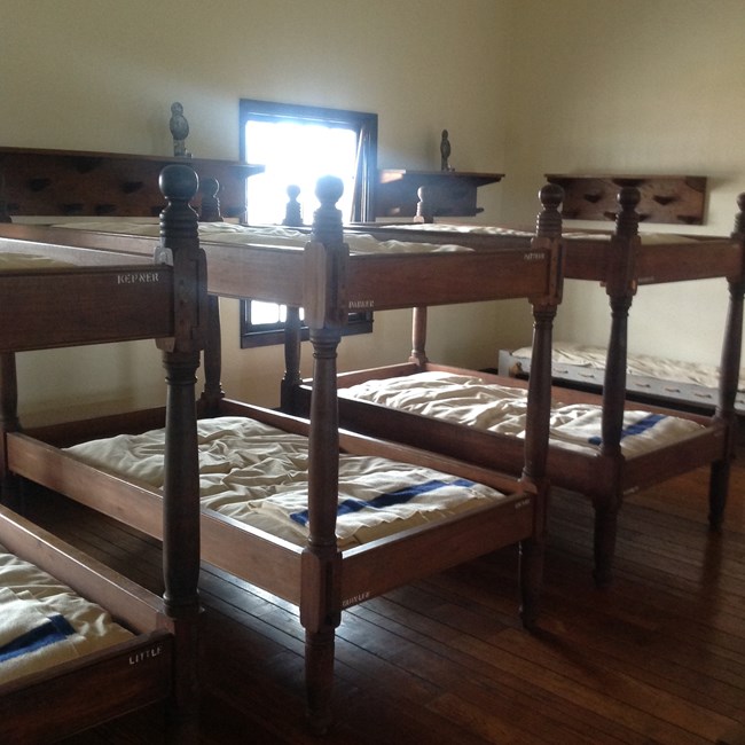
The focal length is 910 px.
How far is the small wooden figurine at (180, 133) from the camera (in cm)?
403.1
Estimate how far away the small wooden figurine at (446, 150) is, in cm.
544.1
